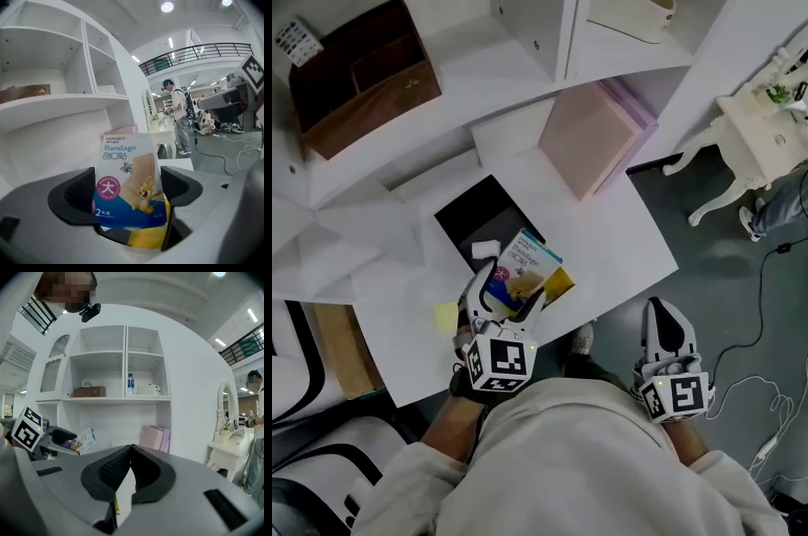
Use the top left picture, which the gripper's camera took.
1. Identify whichever of pixel (61,162) and the bandage pack seen at (128,181) lies farther from the camera. Tell me briefly.
The farther one is pixel (61,162).
2. Say the depth of pixel (73,147). Tell me briefly.
Roughly 0.387 m from the viewpoint.
3. Pixel (159,104) — depth? Tell me briefly.
It's roughly 5.969 m from the lens.
4. Could you check if pixel (180,153) is closer to the camera than 0.8 m? Write 1 for yes and 0 for no.
0
5. Which is further off, pixel (155,178) or pixel (163,74)? Tell me briefly.
Pixel (163,74) is the farther one.
6. distance camera pixel (101,192)
Tell me briefly.
It's about 0.078 m away.
7. Give an estimate of the distance between the bandage pack seen at (128,181) and pixel (61,162). Tell me briefly.
Somewhere around 0.447 m.
